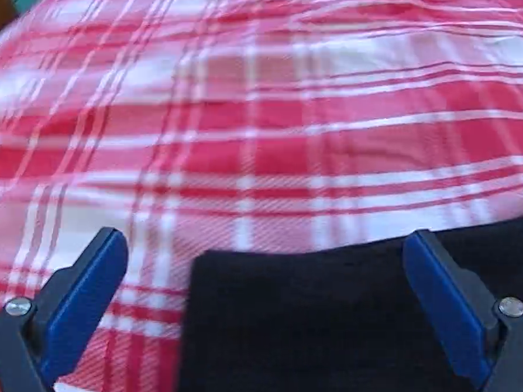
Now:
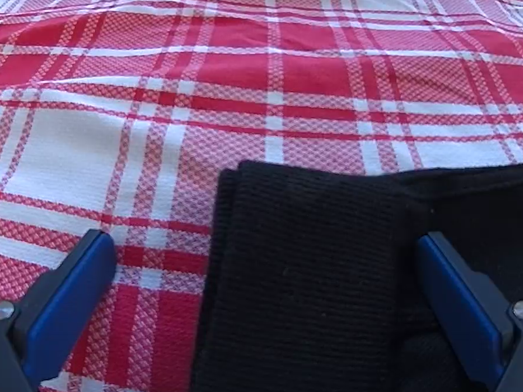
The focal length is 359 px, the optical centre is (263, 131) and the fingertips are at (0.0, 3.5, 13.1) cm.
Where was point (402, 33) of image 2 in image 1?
[368, 97]
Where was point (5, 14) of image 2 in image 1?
[25, 104]
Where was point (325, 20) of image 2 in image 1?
[297, 91]
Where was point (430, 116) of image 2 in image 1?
[382, 186]
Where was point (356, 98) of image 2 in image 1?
[315, 176]
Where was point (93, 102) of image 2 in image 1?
[105, 195]
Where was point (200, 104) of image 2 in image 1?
[186, 193]
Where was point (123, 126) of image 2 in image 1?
[130, 216]
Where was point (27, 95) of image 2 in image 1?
[55, 192]
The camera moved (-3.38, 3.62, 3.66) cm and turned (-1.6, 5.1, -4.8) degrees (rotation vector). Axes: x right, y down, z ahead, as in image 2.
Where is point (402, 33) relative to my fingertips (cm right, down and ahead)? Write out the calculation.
Same point in image 1: (368, 97)
Lens distortion: too large to triangulate
Depth ≈ 20.2 cm
Right of the camera ≈ 8.5 cm
Down from the camera ≈ -6.0 cm
Offset = (right, down, depth) − fingertips = (8.5, -6.0, 20.2) − (0.0, 3.5, 13.1) = (8.5, -9.5, 7.1) cm
Between the fingers? no
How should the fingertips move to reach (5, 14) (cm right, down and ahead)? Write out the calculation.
Same point in image 1: (25, 104)
Lens distortion: too large to triangulate
Depth ≈ 21.3 cm
Right of the camera ≈ -19.8 cm
Down from the camera ≈ -9.0 cm
Offset = (right, down, depth) − fingertips = (-19.8, -9.0, 21.3) − (0.0, 3.5, 13.1) = (-19.8, -12.5, 8.2) cm
Between the fingers? no
